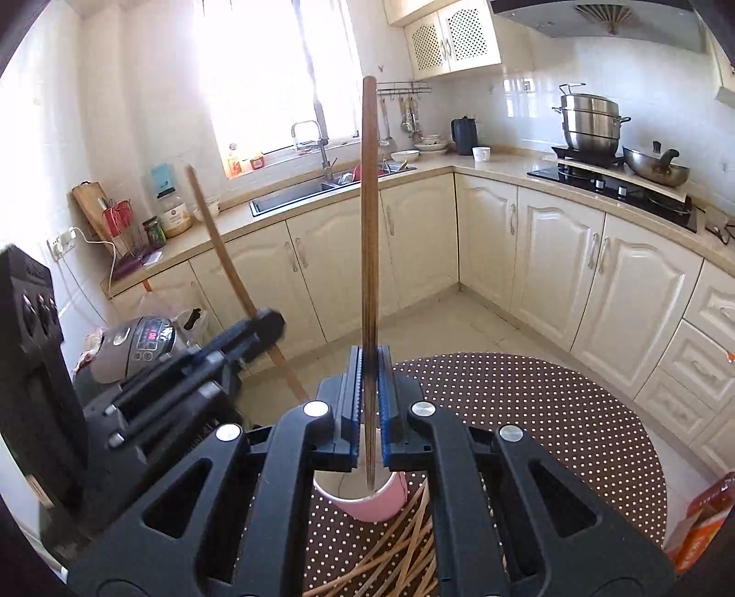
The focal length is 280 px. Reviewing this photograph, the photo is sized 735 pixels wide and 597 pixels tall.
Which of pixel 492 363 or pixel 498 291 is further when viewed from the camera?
pixel 498 291

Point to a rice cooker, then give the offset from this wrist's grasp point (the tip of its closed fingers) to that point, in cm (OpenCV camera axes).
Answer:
(132, 343), offset (-52.5, 9.6, 31.9)

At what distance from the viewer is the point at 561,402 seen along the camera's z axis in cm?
30.3

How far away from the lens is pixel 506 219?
1.124 m

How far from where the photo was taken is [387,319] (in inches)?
59.54

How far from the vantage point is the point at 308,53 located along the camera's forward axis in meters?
1.294

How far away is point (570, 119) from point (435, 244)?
0.941 metres

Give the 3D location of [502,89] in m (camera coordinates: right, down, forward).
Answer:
(0.833, -1.215, 1.293)

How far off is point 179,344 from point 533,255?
129.2 centimetres

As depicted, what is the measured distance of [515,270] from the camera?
1190mm

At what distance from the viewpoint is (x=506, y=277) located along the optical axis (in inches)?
49.78

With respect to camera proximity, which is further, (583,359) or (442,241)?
(442,241)

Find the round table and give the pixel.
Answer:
(551, 423)

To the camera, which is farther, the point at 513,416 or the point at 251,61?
the point at 251,61

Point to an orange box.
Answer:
(707, 524)

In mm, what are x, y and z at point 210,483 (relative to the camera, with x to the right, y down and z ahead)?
(-38, 47, 46)

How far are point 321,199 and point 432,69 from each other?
1.208 metres

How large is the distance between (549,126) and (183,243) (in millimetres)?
1957

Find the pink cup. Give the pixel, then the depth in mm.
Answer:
[371, 501], 180 mm

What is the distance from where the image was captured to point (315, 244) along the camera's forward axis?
1.148 meters

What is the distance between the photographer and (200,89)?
1.045 meters
